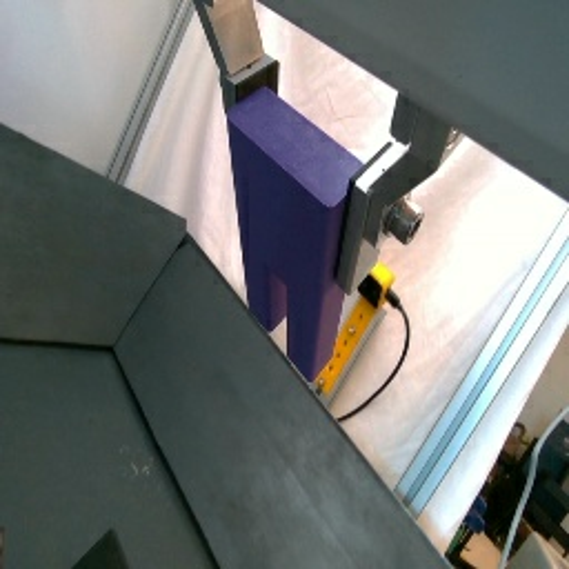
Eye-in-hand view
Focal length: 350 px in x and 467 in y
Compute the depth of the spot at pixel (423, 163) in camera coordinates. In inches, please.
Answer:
Looks like 3.6in.
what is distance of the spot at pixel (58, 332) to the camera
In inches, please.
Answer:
Somewhere near 19.0in.
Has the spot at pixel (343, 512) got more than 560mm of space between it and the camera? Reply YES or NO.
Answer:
NO.
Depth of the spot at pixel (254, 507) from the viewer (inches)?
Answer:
16.7in.
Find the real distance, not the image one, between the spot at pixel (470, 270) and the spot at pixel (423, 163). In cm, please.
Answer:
Close to 49.9cm.
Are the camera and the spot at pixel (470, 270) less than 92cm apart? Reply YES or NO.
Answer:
YES.
